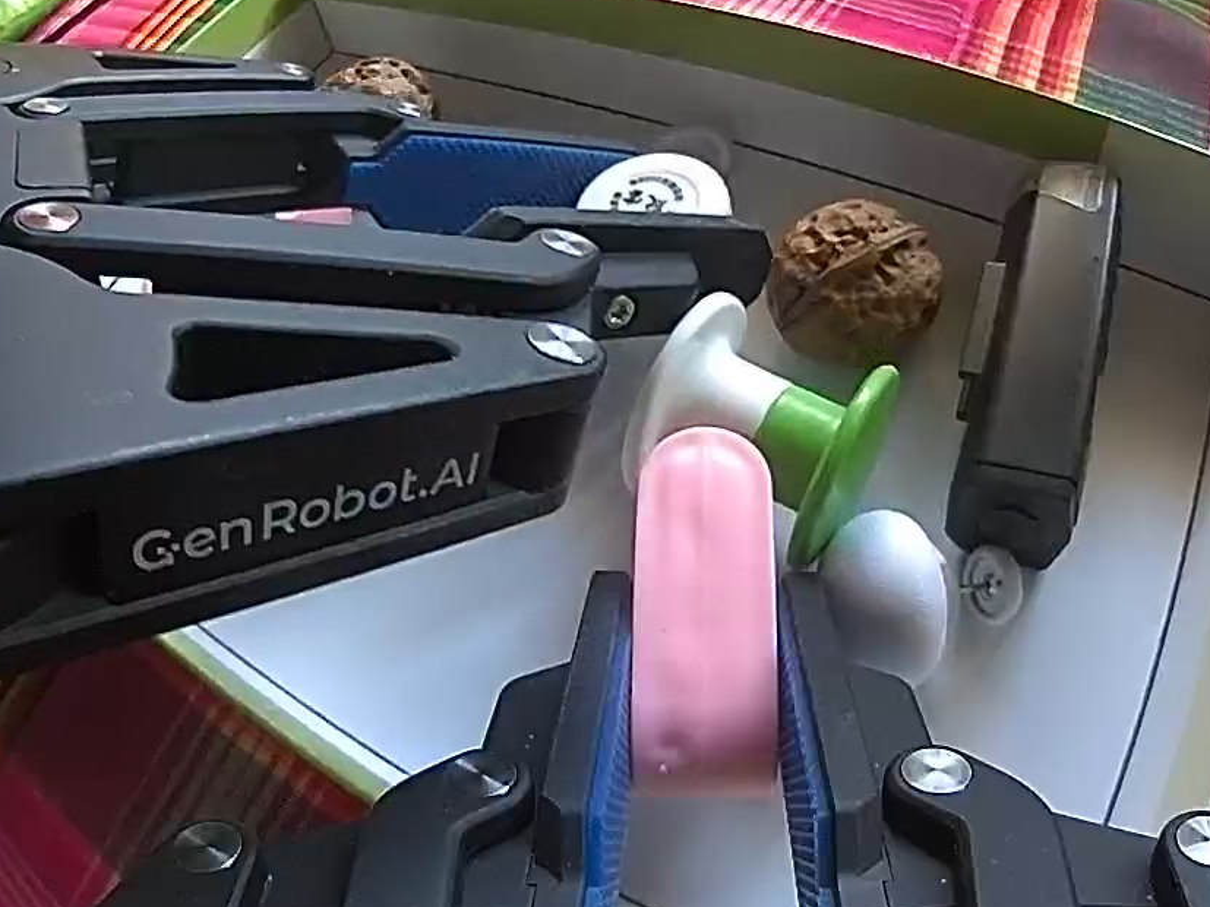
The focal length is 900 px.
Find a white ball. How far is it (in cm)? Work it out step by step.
Pixel: (884, 571)
Endpoints: (825, 596), (947, 596)
Apparent size = 947 − 825 = 122 px
Physical size ≈ 1.6 cm
Distance from the camera = focal length × physical size ÷ apparent size = 900 × 1.6 ÷ 122 = 11.8 cm
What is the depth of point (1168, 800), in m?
0.096
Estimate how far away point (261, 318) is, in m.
0.072
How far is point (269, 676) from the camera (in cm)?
13.6
